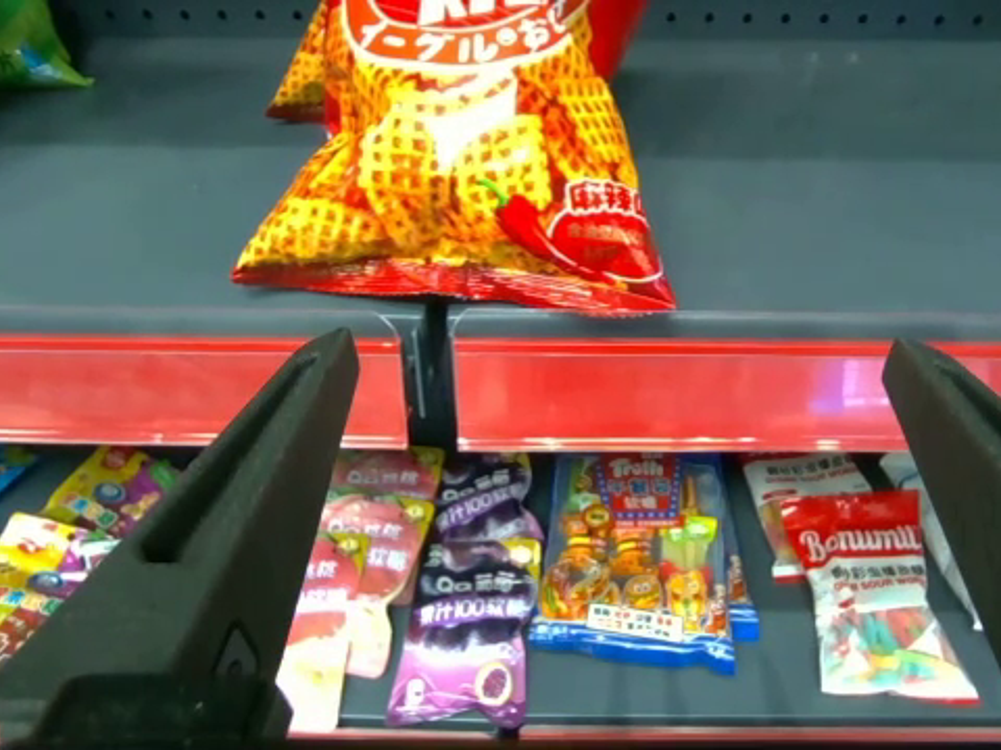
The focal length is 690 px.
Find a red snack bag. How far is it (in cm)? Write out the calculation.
Location: (856, 538)
Edges: (854, 494), (900, 695)
Apparent size = sqrt((900 - 854)**2 + (695 - 494)**2) = 206 px
True size ~ 17.6 cm
Depth = focal length * true size / apparent size = 690 * 17.6 / 206 = 59.0 cm
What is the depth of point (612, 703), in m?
0.547
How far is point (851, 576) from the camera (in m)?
0.613
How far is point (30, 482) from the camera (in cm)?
64.0
